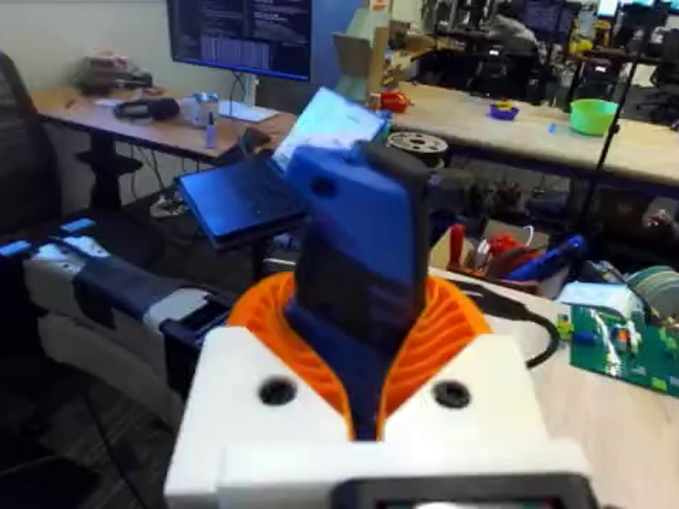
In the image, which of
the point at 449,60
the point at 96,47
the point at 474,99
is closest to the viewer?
the point at 96,47

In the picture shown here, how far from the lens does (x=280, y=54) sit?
1841mm

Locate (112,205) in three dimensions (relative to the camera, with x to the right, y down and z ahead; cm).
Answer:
(-88.0, -19.0, 201.9)

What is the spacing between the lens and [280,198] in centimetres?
108.9

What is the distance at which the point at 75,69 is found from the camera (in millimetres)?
2238

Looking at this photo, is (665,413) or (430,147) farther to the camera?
(430,147)

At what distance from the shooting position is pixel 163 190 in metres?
3.054

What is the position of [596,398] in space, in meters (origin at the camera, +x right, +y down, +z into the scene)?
(0.317, 0.178, 0.636)

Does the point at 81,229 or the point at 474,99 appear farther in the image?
the point at 474,99

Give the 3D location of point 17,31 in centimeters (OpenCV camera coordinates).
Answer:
(-123.3, -85.6, 198.9)

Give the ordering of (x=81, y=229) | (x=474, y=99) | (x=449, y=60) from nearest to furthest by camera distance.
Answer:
(x=81, y=229) < (x=474, y=99) < (x=449, y=60)

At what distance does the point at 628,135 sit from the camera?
7.667ft

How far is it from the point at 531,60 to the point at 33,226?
3.365 metres

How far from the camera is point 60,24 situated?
2.133m

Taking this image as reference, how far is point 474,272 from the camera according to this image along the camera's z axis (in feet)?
3.647

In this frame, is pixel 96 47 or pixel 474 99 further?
pixel 474 99

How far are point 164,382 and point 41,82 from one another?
2157mm

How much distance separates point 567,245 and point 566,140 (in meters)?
1.304

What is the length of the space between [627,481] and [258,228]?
2.330 feet

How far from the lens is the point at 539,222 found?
8.591 feet

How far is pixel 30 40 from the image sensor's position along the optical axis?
2.039m

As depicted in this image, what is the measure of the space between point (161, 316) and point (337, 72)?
2211mm

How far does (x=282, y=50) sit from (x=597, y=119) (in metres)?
1.382
